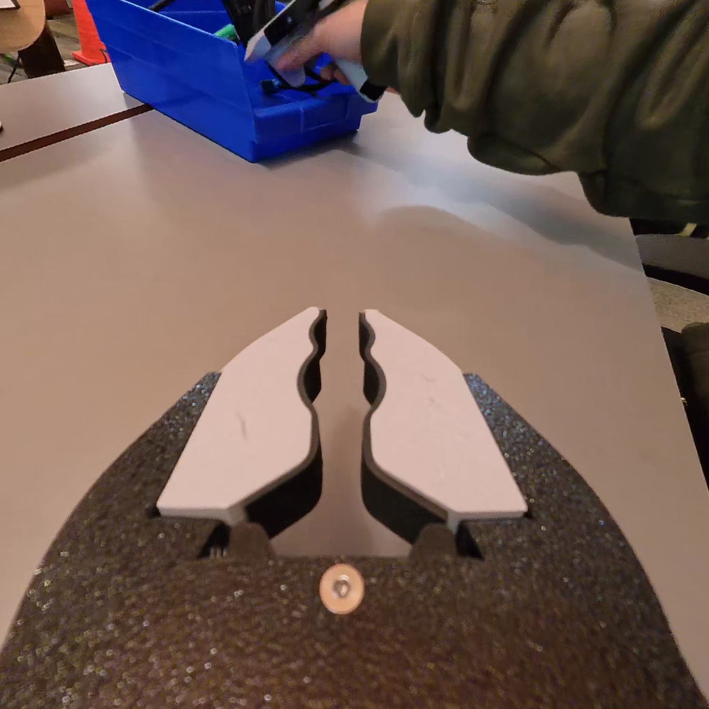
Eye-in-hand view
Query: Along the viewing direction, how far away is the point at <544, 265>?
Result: About 326 millimeters.
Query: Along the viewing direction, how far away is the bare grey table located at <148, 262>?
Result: About 256 millimeters.
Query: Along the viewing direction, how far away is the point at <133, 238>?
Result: About 271 millimeters.
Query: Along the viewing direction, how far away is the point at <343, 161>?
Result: About 411 millimeters.
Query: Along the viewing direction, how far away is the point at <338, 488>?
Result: About 174 millimeters.
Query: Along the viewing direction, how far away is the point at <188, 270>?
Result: About 257 millimeters.
